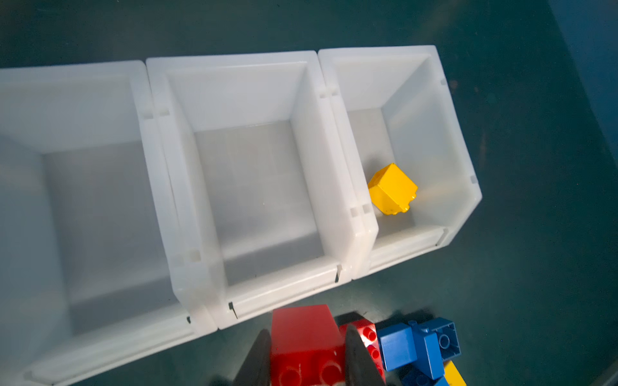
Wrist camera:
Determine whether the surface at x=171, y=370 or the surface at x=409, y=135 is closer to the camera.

the surface at x=171, y=370

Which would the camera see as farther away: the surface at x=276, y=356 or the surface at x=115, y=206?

the surface at x=115, y=206

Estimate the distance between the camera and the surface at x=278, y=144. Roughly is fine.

23 cm

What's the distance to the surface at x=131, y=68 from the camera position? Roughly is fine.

14 cm

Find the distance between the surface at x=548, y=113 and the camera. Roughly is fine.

35 cm

